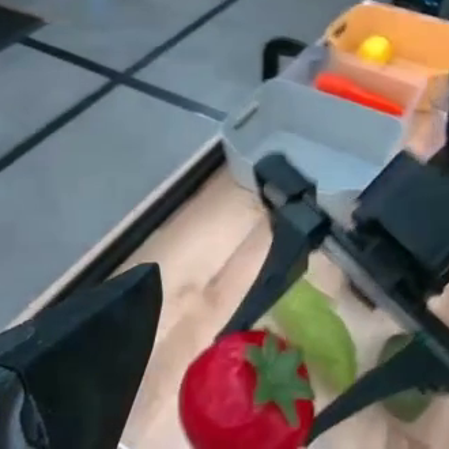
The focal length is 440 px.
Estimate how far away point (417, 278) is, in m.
0.220
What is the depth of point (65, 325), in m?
0.072
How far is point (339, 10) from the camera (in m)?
2.632
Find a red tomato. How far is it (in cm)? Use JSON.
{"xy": [227, 422], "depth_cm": 19.3}
